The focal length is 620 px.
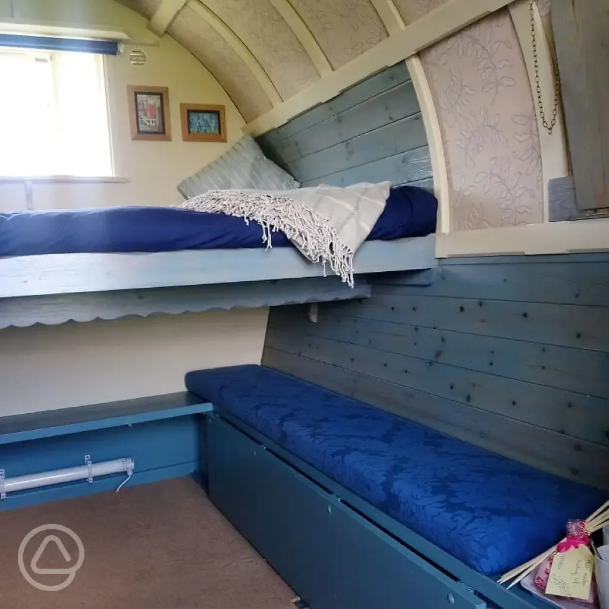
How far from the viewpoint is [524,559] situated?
1.31m

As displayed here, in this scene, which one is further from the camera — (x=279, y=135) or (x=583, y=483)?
(x=279, y=135)

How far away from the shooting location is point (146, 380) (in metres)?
3.25

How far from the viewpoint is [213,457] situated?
2830mm

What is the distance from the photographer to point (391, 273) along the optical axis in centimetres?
239

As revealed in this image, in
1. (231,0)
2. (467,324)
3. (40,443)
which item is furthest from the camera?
(40,443)

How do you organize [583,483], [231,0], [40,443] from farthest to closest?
[40,443] → [231,0] → [583,483]

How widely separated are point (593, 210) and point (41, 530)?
2.47m

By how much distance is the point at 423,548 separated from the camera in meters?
1.46

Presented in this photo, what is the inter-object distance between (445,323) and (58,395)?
1.97m

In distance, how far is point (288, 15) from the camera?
7.64 feet

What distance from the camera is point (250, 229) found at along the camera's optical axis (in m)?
1.99

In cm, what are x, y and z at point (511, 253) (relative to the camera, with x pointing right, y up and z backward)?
(62, 15, -184)

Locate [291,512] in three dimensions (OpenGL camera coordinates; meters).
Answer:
(-0.04, -0.69, -2.06)

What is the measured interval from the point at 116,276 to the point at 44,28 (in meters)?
1.66

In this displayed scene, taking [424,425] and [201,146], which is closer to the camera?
[424,425]

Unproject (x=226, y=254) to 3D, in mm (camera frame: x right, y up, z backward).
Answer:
(-251, 162, -2002)

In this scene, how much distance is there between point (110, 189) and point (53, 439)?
125cm

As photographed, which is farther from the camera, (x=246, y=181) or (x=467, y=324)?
(x=246, y=181)

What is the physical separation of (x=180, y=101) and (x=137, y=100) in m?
0.22

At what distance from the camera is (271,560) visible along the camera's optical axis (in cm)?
225

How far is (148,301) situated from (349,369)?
0.90 meters

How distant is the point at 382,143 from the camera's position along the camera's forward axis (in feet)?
7.66
